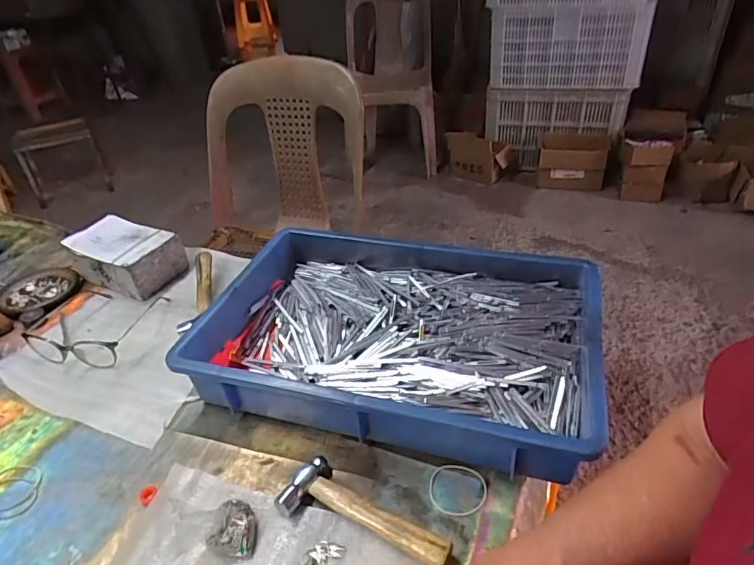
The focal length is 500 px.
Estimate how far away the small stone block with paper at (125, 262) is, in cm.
78.3
